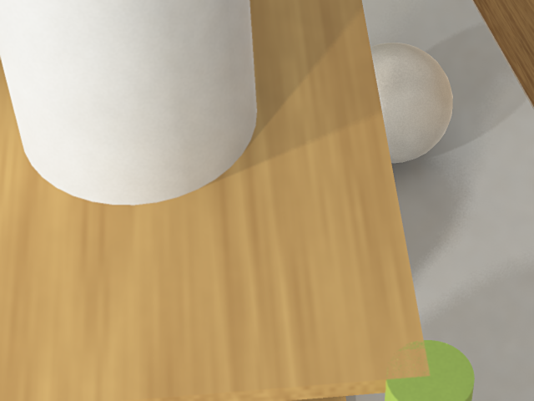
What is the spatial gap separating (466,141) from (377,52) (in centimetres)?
8.3

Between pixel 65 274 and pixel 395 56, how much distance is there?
40.4 cm

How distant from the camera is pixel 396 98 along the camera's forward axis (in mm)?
705

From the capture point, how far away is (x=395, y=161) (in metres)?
0.732

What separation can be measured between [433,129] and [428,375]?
0.413 m

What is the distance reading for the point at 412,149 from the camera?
28.39 inches

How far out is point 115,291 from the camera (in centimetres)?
33.7

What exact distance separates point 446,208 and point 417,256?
0.039 meters

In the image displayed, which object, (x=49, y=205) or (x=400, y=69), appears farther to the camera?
(x=400, y=69)

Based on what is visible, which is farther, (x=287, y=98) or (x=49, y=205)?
(x=287, y=98)

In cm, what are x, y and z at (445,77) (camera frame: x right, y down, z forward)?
(9.7, -6.7, 72.4)

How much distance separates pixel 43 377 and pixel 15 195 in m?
0.062

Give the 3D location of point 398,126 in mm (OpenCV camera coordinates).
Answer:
(70, -39, 709)

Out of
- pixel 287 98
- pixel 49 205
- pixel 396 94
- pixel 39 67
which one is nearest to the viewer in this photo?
pixel 39 67

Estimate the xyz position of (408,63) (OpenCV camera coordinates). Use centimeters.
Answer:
(7.6, -7.4, 71.2)

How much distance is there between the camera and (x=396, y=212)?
35.0 centimetres

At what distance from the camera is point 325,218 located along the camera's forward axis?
0.350 m

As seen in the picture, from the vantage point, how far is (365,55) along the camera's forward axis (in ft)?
1.288

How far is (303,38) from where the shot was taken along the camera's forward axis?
0.399m

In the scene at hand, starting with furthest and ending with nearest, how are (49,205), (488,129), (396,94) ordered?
(488,129), (396,94), (49,205)

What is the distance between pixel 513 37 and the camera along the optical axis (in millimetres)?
1394

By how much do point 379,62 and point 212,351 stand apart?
1.354 feet

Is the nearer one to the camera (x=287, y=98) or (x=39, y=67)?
(x=39, y=67)
